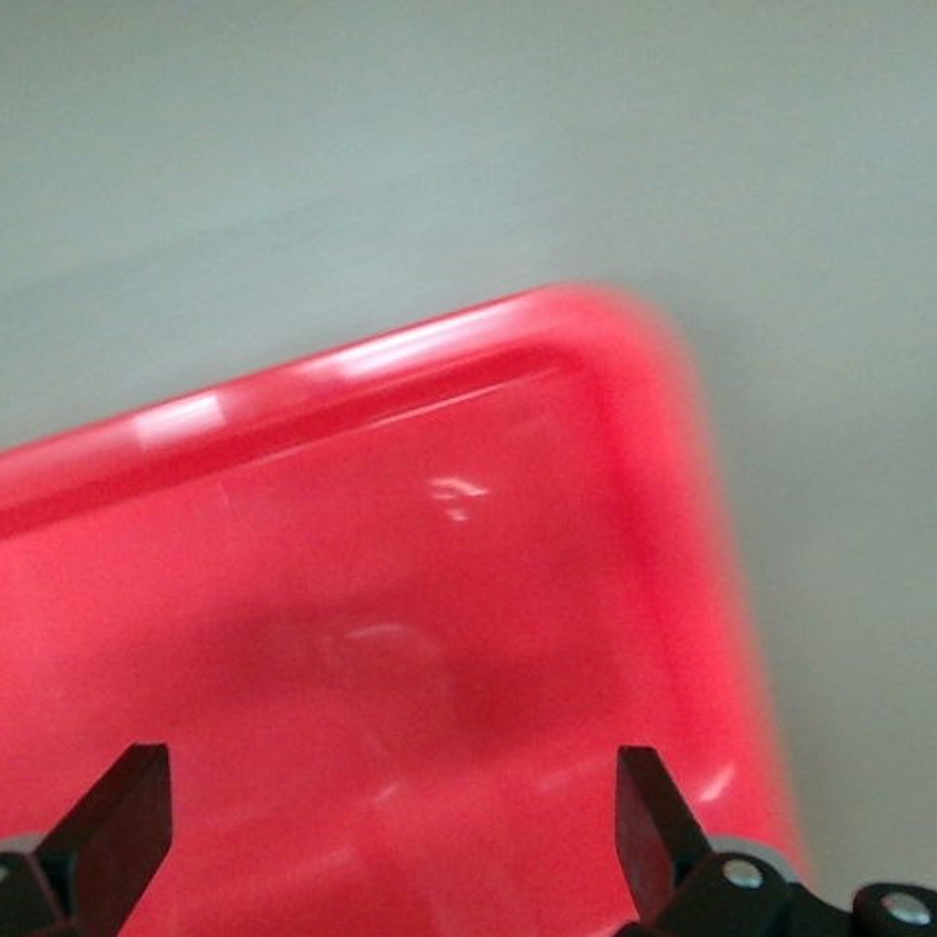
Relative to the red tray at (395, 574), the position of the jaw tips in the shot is lower.
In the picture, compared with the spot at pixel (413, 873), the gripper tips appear higher.
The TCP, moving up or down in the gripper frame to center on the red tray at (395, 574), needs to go 1 inch up.
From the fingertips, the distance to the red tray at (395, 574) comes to 3 inches.
